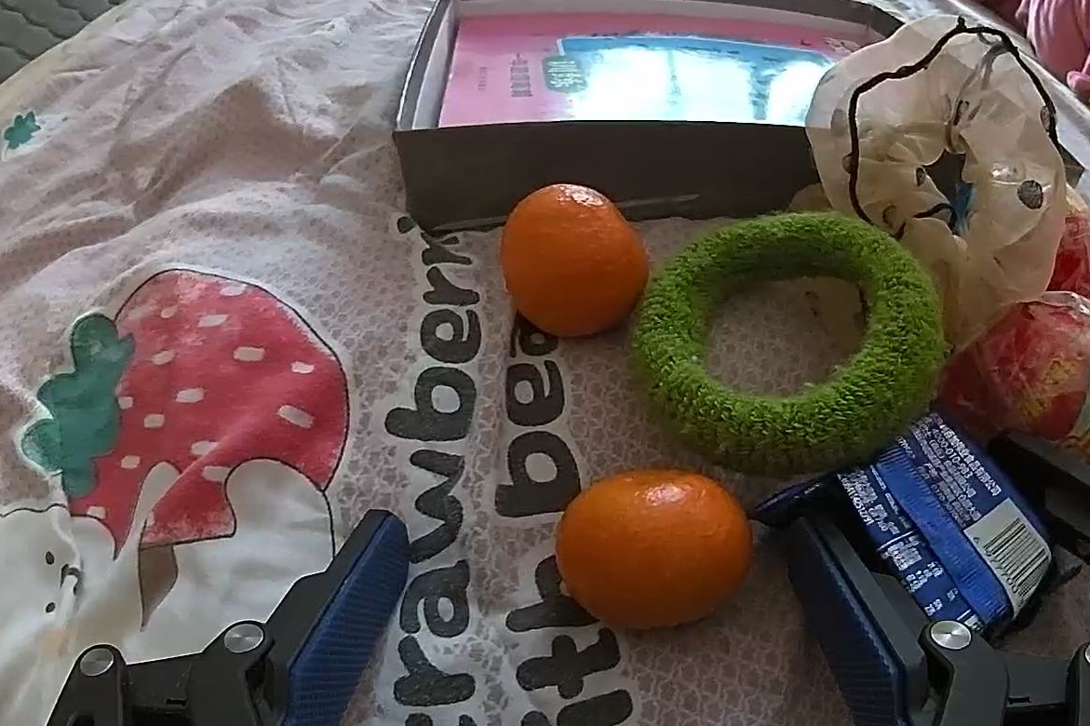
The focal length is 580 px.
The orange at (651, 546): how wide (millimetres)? Approximately 37 millimetres
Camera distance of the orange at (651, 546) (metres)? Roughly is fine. Approximately 0.10 metres
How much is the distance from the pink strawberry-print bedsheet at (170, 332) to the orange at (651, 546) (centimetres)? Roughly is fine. Approximately 14 centimetres
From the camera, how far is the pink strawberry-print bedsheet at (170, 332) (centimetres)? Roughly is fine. Approximately 13 centimetres
